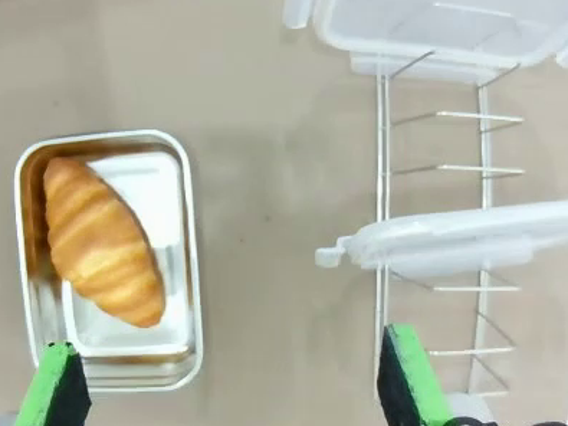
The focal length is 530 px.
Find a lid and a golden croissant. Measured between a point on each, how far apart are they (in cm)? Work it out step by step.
Lid: pixel (476, 0), depth ~ 28.4 cm
Golden croissant: pixel (97, 238), depth ~ 36.5 cm
Offset in the image plane ~ 29.1 cm
Depth offset = 36.5 - 28.4 = 8.1 cm
Distance = sqrt(offset in the image plane**2 + depth offset**2) = sqrt(29.1**2 + 8.1**2) = 30.2 cm
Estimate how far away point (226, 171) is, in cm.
40.6
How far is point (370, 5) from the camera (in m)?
0.307
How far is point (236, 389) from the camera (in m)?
0.419
